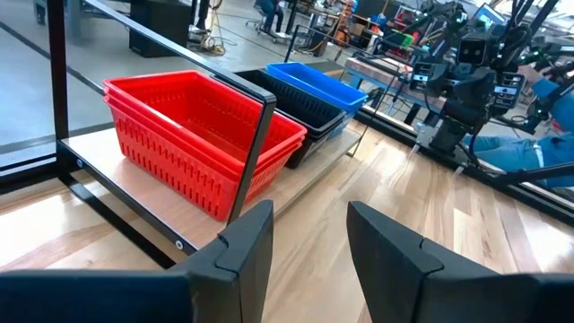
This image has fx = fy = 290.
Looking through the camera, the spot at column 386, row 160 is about 24 inches away.
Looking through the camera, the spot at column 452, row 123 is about 27 inches away.
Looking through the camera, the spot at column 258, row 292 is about 3 inches away.
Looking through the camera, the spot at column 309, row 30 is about 156 inches away.
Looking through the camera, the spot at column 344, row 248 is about 14 inches away.
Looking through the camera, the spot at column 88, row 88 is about 78 inches away.
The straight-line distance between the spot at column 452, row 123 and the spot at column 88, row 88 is 88 inches.
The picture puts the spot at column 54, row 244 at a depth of 9 inches.
